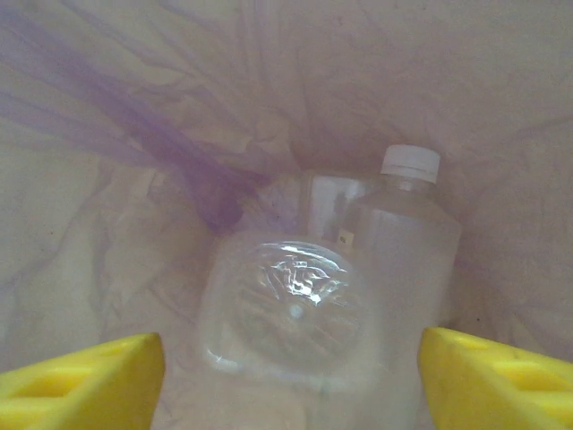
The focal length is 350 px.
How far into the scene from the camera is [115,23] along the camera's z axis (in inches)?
3.88

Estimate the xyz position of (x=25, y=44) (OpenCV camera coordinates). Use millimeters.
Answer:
(-69, -45, 92)

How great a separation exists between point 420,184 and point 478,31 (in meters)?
0.09

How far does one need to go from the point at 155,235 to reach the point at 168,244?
17mm

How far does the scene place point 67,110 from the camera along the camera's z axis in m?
0.12

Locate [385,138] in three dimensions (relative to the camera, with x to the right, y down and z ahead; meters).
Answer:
(0.053, -0.042, 0.190)

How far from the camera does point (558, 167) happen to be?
129 millimetres

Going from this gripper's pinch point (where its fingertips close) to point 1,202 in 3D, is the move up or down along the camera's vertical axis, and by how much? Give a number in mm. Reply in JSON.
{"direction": "up", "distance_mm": 40}

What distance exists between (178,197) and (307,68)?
11.2 cm

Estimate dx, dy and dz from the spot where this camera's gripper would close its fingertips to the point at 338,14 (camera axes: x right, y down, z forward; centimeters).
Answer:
(1.5, -9.9, 1.7)

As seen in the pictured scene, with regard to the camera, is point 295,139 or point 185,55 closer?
point 185,55

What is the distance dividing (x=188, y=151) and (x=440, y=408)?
0.501ft

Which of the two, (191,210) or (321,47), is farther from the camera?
(191,210)

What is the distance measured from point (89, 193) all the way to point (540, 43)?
0.17 m

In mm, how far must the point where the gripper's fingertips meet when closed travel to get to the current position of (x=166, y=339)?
167

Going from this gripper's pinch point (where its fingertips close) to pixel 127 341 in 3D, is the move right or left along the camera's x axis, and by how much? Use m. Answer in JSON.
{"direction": "left", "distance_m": 0.040}

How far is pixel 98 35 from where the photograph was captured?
3.91 inches

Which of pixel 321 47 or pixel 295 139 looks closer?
pixel 321 47

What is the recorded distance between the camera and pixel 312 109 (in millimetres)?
175

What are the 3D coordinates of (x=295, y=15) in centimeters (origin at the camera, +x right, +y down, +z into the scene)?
(0.3, -6.4, 11.1)

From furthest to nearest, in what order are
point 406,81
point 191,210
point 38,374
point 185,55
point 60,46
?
point 191,210 → point 406,81 → point 185,55 → point 60,46 → point 38,374

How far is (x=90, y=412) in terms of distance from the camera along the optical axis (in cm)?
6.2

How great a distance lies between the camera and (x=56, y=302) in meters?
0.15

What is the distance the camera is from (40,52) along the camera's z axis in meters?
0.10

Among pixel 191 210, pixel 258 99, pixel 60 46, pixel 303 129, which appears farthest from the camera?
pixel 191 210

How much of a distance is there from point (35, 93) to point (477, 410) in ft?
0.46

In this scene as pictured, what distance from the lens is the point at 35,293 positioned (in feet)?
0.46
